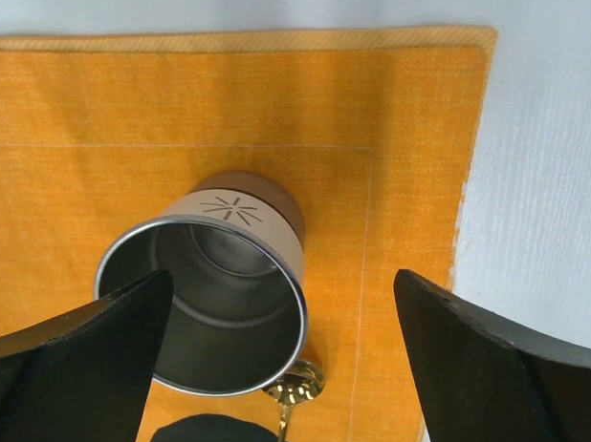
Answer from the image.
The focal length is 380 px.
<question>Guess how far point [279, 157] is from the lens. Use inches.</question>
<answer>7.5in</answer>
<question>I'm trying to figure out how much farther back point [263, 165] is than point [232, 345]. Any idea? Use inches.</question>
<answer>1.0in</answer>
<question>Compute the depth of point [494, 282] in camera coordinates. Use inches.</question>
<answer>8.3in</answer>
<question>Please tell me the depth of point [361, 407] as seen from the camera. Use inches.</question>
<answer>9.8in</answer>
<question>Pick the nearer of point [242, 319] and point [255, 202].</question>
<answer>point [255, 202]</answer>
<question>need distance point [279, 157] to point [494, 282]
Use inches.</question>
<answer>5.5in</answer>
